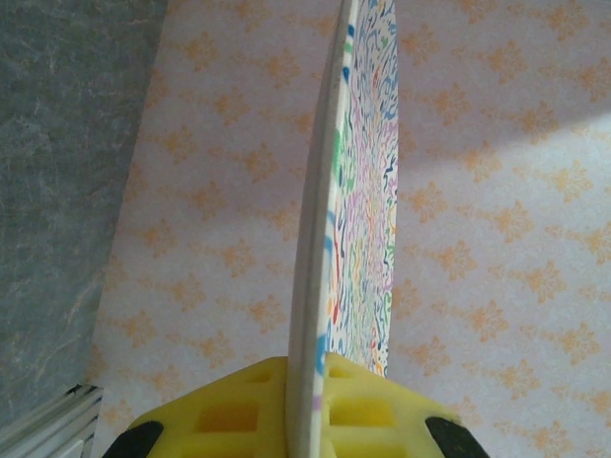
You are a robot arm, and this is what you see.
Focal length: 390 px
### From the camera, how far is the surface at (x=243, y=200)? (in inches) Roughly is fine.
23 inches

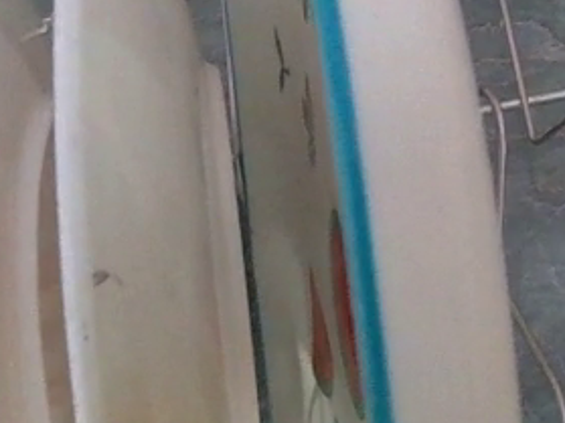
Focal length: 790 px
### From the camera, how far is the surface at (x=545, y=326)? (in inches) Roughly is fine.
9 inches

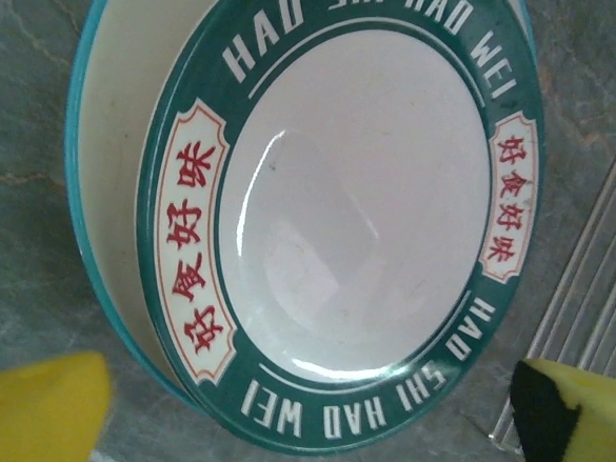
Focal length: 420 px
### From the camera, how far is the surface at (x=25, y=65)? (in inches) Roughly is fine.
4 inches

